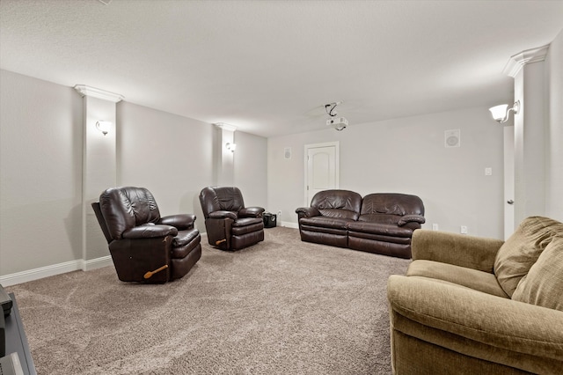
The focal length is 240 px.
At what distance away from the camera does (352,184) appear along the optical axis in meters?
5.42

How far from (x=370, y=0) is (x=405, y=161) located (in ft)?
11.9

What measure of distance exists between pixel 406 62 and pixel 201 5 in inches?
82.6

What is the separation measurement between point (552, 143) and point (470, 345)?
2477 mm

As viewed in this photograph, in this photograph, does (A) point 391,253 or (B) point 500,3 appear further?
(A) point 391,253

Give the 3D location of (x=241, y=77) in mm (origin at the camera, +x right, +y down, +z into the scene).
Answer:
(-494, -1351, 2955)

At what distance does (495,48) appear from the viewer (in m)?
2.34

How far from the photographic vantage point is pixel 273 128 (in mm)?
5605

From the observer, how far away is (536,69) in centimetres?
246

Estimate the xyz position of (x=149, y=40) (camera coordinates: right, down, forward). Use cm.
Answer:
(-120, -133, 218)

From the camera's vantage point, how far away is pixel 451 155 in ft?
14.1

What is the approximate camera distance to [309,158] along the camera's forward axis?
237 inches

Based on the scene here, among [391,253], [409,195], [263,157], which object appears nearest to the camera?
[391,253]

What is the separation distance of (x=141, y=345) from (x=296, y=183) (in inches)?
195

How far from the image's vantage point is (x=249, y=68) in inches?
106

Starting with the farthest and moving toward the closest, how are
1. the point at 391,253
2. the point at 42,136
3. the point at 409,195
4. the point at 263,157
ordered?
the point at 263,157 → the point at 409,195 → the point at 391,253 → the point at 42,136

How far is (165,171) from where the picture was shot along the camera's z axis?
434 cm

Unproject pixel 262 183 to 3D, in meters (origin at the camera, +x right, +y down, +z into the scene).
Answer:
(-0.52, -0.11, 6.60)

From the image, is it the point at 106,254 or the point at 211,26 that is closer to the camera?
the point at 211,26

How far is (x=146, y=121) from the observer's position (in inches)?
160

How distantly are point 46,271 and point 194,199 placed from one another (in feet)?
7.78

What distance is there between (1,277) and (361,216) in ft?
16.7

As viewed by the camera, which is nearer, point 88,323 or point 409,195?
point 88,323
